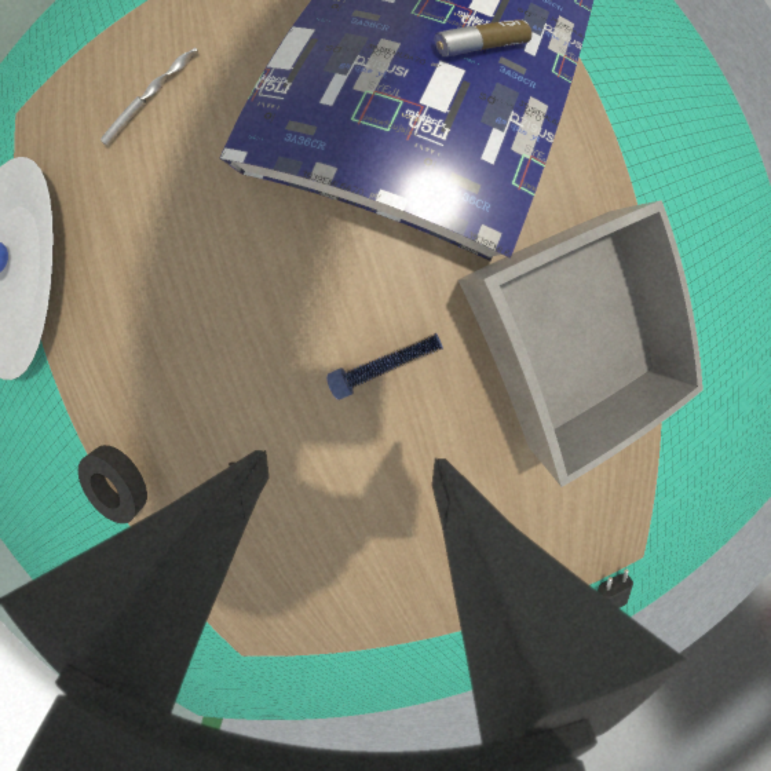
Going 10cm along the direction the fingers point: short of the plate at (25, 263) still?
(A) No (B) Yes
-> A
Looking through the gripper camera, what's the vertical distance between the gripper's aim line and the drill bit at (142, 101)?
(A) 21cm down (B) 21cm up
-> B
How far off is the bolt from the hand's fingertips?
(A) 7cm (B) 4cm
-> A
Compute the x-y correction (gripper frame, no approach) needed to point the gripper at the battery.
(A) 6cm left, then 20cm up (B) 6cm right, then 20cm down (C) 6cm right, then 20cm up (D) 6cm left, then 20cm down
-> C
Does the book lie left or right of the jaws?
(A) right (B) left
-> A
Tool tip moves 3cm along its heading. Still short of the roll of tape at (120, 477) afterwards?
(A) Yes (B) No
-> A
